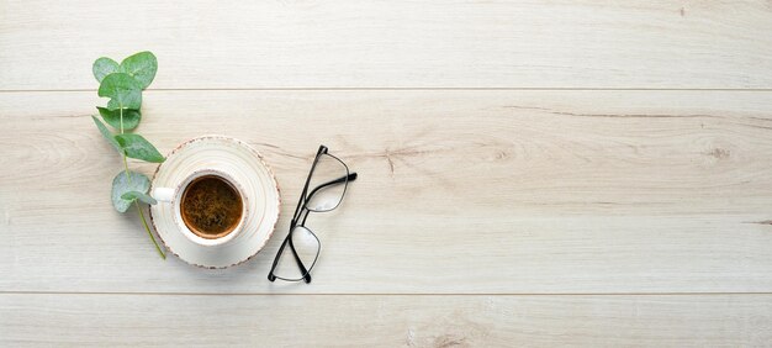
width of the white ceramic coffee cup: 7.1 cm
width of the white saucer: 13.0 cm
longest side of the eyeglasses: 13.4 cm
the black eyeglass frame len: 13.5 cm
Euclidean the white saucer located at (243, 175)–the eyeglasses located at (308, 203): 7.3 cm
